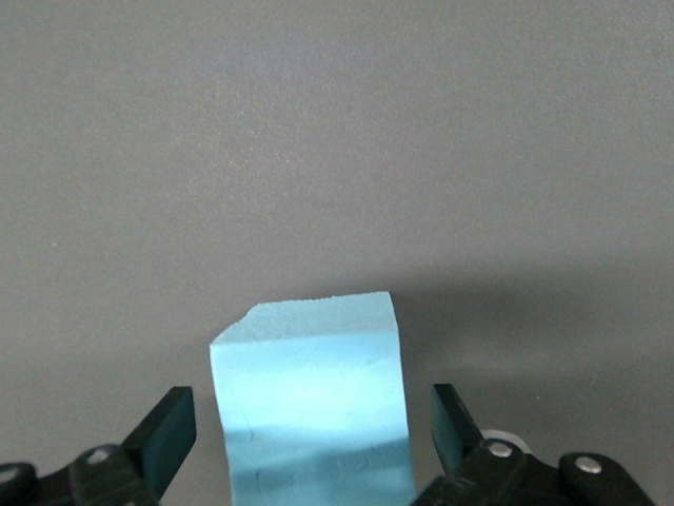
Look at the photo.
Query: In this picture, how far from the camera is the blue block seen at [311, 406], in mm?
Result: Looks like 120 millimeters.
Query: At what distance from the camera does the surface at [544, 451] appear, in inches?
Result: About 7.1 inches from the camera.
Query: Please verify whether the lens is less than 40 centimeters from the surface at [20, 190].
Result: Yes
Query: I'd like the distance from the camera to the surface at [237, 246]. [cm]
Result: I'd estimate 18.0 centimeters.
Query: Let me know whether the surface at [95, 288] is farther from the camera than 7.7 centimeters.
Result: Yes
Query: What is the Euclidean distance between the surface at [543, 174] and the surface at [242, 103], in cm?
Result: Somewhere around 13.1 centimeters.
